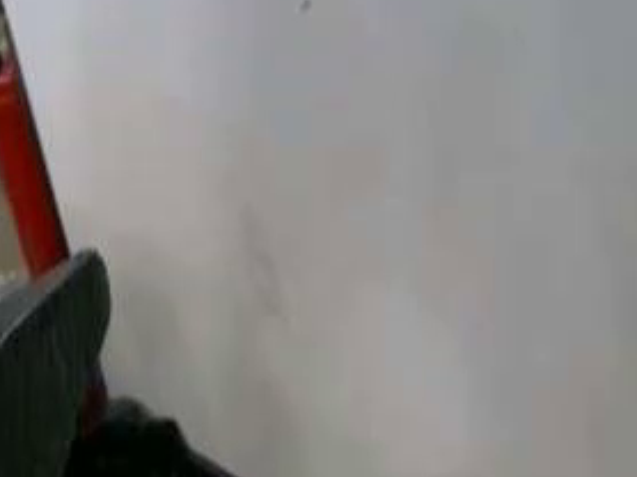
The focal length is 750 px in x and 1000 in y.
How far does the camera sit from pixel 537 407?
1.672 feet

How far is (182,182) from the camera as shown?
2.495 ft

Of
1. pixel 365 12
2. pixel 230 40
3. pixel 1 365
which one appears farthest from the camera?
pixel 230 40

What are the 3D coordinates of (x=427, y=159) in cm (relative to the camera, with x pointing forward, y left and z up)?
(51.7, -7.5, 4.1)

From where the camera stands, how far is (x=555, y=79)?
1.409ft

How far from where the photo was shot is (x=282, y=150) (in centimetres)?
62.9

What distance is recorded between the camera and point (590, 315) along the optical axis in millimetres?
458

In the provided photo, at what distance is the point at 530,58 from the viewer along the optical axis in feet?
1.433

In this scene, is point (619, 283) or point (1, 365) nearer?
point (1, 365)

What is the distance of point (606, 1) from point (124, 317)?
2.344 ft

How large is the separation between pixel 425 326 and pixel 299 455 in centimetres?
24.0

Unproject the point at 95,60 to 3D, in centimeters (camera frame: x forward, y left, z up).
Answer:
(81.5, 24.3, 14.4)

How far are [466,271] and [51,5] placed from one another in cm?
55.9

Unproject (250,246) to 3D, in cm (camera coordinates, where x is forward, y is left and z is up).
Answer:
(70.5, 6.4, -0.6)

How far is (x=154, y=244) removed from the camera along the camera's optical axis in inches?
33.02

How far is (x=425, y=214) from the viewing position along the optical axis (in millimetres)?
534

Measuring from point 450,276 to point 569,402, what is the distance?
10.5 cm

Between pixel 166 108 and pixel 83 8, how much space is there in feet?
0.470

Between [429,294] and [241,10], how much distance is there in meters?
0.234

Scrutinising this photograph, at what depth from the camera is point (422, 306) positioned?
1.847ft

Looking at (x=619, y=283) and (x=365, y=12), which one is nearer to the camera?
(x=619, y=283)

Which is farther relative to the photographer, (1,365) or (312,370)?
(312,370)

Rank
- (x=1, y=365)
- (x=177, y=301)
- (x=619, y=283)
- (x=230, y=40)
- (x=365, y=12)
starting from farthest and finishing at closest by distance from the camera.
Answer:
(x=177, y=301) > (x=230, y=40) > (x=365, y=12) > (x=619, y=283) > (x=1, y=365)
